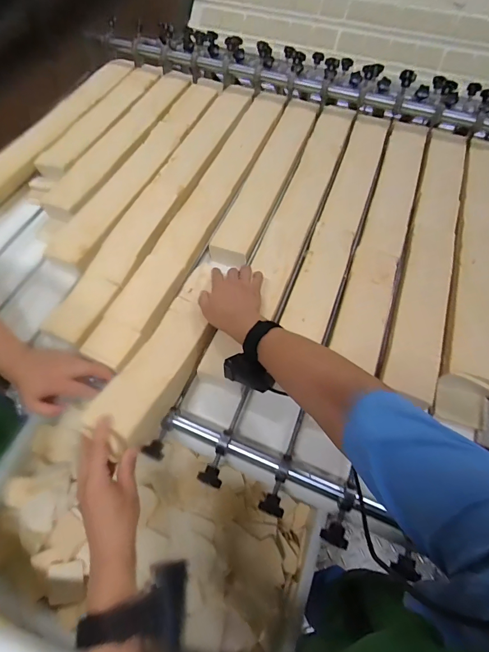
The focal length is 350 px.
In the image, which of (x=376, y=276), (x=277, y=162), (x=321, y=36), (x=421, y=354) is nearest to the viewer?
(x=421, y=354)

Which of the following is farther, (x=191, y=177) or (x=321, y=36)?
(x=321, y=36)

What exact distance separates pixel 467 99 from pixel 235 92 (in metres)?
0.656

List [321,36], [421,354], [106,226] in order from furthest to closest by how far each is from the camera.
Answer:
[321,36] > [106,226] > [421,354]

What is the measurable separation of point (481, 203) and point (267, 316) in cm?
53.9

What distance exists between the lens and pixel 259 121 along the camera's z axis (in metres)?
0.855

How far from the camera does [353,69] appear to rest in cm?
103.2

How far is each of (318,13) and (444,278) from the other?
1162 millimetres

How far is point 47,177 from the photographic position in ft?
2.688

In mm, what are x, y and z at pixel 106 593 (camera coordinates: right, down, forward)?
(-142, 275, 365)

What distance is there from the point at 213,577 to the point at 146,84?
44.15 inches

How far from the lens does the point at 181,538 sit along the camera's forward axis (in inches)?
24.27

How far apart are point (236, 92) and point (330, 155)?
32.7 centimetres

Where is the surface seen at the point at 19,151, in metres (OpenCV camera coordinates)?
(-0.507, -0.393, 0.801)

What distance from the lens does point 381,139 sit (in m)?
0.822

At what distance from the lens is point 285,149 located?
817 mm

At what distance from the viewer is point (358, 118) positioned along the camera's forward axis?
868 millimetres

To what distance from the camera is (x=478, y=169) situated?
77.8 cm

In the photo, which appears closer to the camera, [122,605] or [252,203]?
[122,605]

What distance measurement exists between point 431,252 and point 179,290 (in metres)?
0.472

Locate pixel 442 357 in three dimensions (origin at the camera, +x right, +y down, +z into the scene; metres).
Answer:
(0.310, 0.049, 0.554)

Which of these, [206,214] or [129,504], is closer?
[129,504]

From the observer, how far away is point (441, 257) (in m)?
0.655
